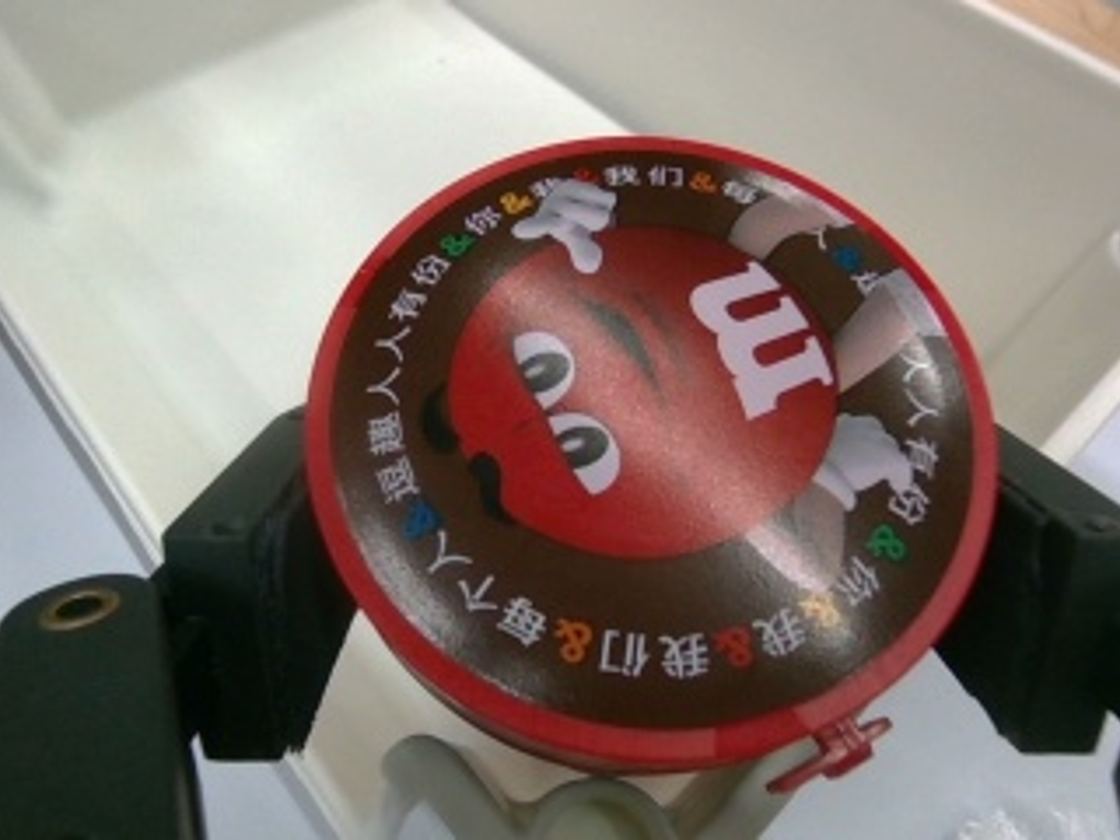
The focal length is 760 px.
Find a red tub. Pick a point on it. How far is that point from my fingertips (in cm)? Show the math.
Where the fingertips would meet: at (639, 463), depth ≈ 11.2 cm
Red tub: at (645, 453), depth ≈ 6.9 cm
Forward = object depth - fingertip depth = 6.9 - 11.2 = -4.3 cm
Right of the fingertips ≈ -0.3 cm
Down from the fingertips ≈ -0.3 cm
Straight-line distance = sqrt(forward^2 + right^2 + down^2) = sqrt((-4.3)^2 + (-0.3)^2 + (-0.3)^2) = 4.3 cm
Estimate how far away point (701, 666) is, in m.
0.061
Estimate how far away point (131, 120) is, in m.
0.257
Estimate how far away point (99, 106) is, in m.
0.252
